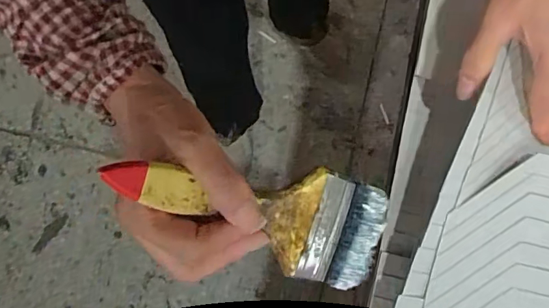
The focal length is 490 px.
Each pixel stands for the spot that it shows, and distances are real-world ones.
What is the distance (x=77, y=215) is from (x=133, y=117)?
3.109 ft

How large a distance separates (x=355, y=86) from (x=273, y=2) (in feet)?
0.928

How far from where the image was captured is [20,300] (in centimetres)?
108.0

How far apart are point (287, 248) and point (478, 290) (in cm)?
13.8

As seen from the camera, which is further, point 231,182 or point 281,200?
point 281,200

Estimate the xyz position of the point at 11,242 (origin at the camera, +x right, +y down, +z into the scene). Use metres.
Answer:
(-0.612, 0.205, 1.131)

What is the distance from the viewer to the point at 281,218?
296 millimetres

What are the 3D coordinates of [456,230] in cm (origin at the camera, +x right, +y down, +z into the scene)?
(12.3, 5.2, 32.9)

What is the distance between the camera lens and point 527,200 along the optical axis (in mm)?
338

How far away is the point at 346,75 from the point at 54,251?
796 millimetres

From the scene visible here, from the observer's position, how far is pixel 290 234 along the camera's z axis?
11.84 inches

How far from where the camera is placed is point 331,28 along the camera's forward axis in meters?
1.174

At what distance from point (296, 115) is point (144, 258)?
0.475 meters

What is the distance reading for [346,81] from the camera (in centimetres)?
116.3

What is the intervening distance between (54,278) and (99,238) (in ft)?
0.419

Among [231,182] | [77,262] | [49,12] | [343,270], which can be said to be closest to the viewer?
[231,182]

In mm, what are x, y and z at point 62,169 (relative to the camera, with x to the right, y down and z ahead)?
(-502, 38, 1149)

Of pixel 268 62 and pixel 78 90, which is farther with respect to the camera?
pixel 268 62

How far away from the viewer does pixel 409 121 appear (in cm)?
39.6

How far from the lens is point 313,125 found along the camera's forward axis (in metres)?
1.149

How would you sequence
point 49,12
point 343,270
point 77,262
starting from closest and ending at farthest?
point 49,12 → point 343,270 → point 77,262

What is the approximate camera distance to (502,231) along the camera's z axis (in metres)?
0.337

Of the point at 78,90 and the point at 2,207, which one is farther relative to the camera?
the point at 2,207
